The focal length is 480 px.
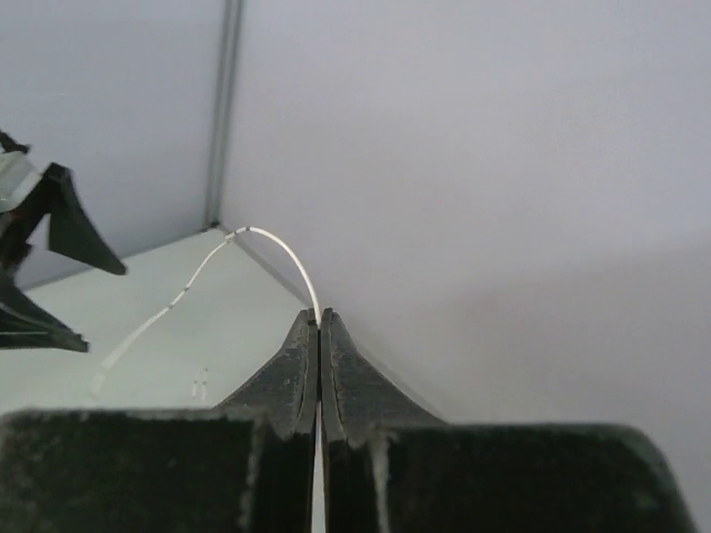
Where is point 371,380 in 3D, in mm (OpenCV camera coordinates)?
(3, 22, 92)

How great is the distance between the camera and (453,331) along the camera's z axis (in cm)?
81.2

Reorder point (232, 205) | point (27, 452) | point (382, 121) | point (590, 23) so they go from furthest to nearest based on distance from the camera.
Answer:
point (232, 205) → point (382, 121) → point (590, 23) → point (27, 452)

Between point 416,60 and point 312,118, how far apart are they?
234mm

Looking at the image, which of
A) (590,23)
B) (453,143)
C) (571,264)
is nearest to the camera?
(590,23)

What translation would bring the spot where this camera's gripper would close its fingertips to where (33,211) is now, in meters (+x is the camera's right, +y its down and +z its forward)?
(-0.265, -0.064, 0.243)

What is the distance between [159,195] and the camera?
1017mm

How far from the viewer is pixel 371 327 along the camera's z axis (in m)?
0.936

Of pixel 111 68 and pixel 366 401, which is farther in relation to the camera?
pixel 111 68

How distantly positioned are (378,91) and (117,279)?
60.5cm

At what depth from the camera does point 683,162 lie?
544 mm

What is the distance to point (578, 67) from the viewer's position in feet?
1.894

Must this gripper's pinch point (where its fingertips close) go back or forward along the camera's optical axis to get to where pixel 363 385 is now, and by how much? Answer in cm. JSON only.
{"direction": "back", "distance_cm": 6.0}

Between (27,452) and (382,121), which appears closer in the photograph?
(27,452)

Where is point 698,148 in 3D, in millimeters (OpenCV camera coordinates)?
(365, -127, 532)

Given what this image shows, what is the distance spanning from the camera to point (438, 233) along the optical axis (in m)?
0.770

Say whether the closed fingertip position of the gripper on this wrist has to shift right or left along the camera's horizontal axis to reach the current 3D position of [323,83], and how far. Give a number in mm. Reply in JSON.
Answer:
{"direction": "left", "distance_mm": 44}

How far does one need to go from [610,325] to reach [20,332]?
668 millimetres

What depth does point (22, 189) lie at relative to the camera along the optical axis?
329mm

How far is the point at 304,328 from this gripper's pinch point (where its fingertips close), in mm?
20

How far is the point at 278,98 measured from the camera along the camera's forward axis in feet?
2.961

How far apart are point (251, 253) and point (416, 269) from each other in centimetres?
42.8

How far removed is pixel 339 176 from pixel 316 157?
64 mm

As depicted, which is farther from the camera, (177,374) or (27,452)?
(177,374)

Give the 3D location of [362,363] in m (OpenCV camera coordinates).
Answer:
(0.001, 0.021, 0.102)

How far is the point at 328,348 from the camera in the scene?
0.110 metres

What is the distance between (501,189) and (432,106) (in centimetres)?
15.9
